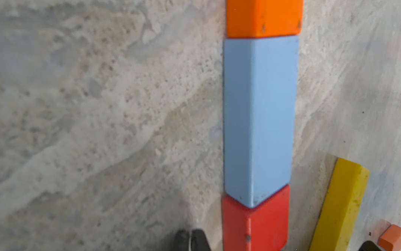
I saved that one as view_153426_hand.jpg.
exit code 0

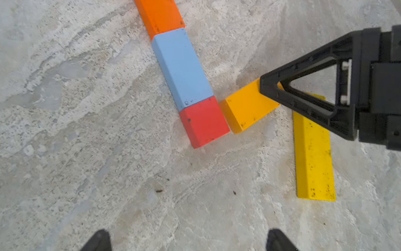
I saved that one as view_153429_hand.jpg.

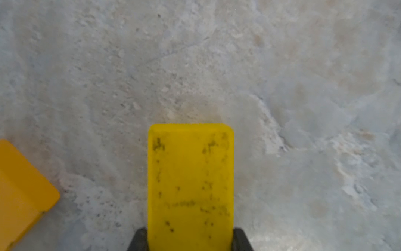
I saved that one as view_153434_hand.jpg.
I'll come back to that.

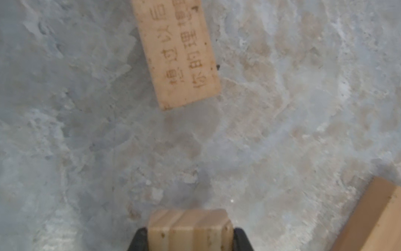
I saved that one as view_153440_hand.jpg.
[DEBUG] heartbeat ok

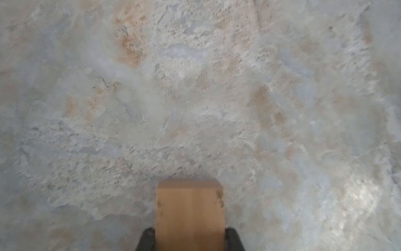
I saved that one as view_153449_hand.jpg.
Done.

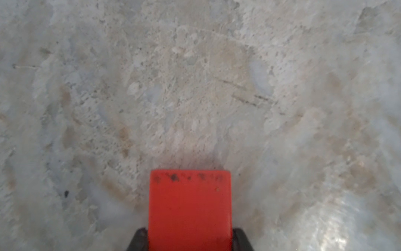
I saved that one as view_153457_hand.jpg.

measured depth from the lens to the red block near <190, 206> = 9.3 cm.
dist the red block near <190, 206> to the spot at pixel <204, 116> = 3.6 cm.
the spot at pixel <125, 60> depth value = 11.4 cm.
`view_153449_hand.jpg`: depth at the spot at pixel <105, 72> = 10.5 cm.
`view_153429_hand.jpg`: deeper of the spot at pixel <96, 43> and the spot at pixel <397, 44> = The spot at pixel <96, 43>.
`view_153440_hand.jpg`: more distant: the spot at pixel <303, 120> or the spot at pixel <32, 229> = The spot at pixel <303, 120>.
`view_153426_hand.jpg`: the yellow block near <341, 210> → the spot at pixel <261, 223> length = 10.4 cm.
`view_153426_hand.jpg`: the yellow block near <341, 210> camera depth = 18.2 cm.
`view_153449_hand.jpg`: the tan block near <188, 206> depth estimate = 9.2 cm.
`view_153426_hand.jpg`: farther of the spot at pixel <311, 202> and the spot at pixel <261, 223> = The spot at pixel <311, 202>.
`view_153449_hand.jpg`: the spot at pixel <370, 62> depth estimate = 10.4 cm.
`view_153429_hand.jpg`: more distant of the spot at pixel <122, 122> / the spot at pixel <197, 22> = The spot at pixel <197, 22>.
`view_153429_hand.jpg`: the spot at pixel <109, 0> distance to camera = 19.8 cm.
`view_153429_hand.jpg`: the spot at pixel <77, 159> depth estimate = 17.1 cm.
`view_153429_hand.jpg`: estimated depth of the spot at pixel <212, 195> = 20.3 cm.
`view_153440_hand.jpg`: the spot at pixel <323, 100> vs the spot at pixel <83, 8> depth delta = 3.3 cm.
